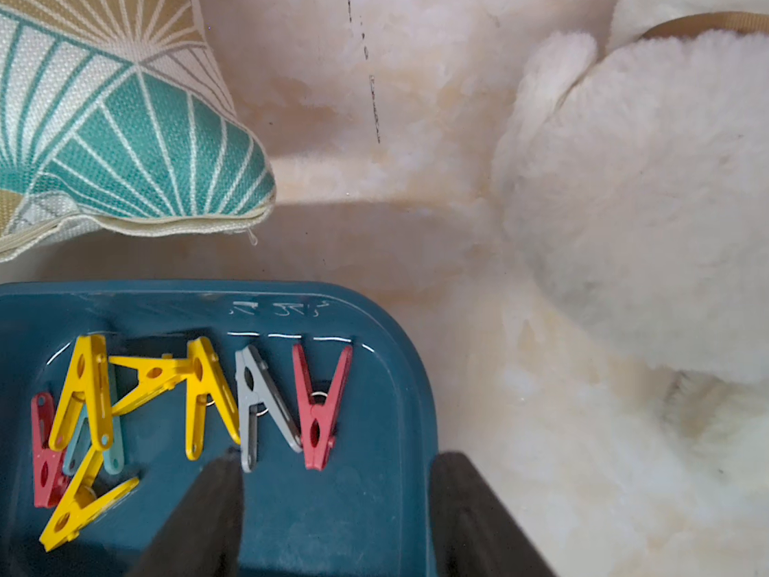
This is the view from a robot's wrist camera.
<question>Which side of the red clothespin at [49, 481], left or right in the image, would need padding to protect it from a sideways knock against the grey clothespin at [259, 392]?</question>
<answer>right</answer>
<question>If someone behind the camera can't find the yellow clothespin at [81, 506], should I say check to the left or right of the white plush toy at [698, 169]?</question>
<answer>left</answer>
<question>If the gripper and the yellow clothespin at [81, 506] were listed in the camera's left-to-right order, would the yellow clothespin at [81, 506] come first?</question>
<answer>yes</answer>
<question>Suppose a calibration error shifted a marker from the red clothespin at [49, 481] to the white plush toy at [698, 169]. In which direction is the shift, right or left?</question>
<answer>right</answer>
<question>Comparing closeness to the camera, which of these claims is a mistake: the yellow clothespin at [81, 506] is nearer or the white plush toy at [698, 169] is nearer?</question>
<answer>the yellow clothespin is nearer</answer>
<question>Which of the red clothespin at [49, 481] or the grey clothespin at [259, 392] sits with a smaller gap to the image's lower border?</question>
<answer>the red clothespin</answer>
